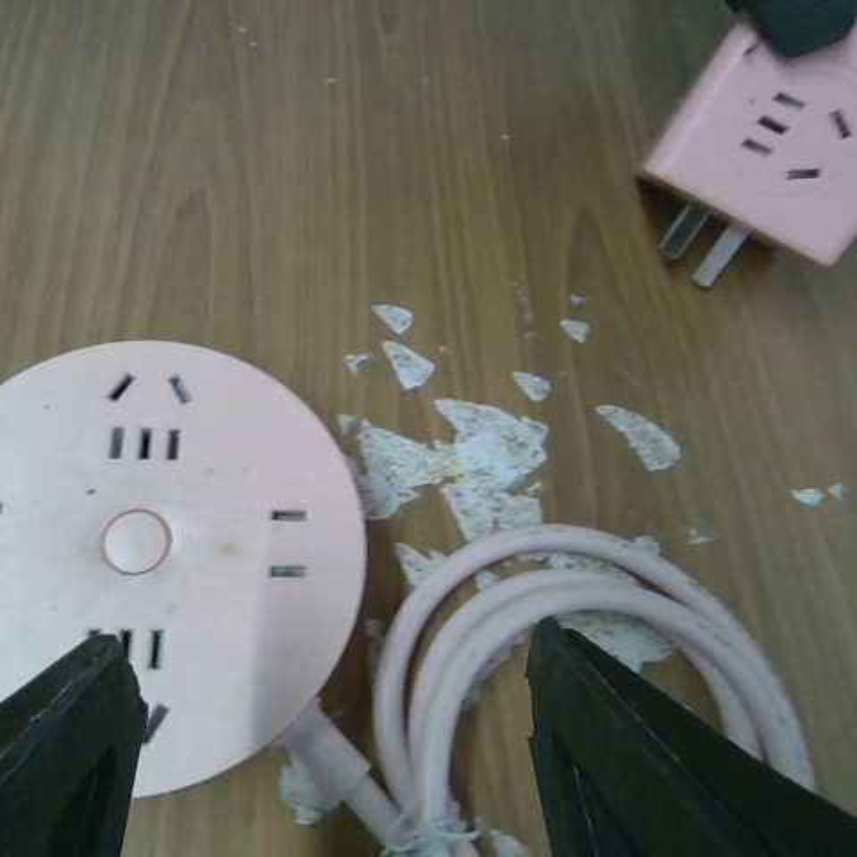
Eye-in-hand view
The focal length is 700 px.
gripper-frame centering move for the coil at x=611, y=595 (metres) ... right 0.07 and down 0.04
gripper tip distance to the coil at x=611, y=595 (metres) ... 0.11
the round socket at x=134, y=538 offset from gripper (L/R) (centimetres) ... left 4
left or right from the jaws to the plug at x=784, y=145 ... right
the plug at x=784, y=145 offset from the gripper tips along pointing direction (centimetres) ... 13
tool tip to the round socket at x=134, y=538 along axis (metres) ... 0.05
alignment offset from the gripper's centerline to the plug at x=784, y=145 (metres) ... right 0.12 and up 0.06
